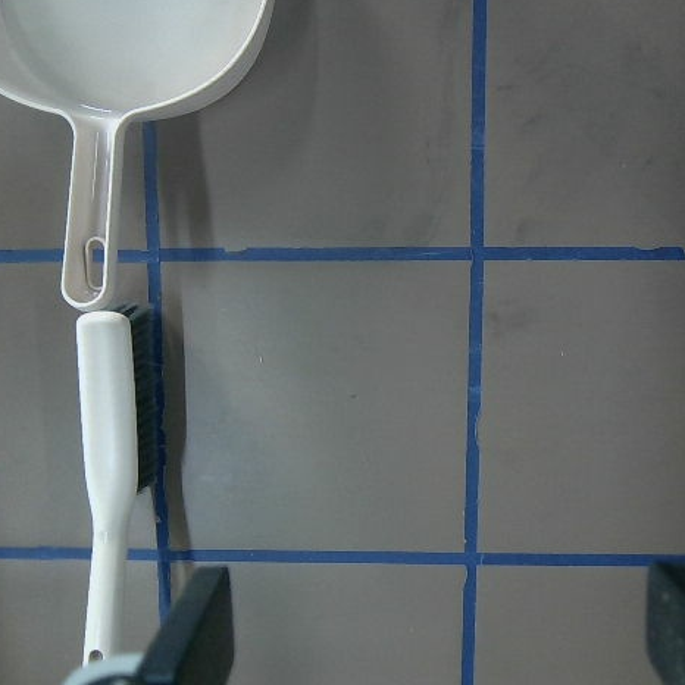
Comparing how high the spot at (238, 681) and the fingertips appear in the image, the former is lower.
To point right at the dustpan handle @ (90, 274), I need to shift 22.1 centimeters to the left and 6.9 centimeters up.
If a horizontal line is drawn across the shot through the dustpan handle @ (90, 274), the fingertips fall below it.
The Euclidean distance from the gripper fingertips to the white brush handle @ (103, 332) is 37.4 centimeters.
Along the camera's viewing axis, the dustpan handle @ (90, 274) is 47.9 centimeters out.
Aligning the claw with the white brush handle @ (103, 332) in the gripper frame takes 20.6 centimeters to the left and 2.9 centimeters up.
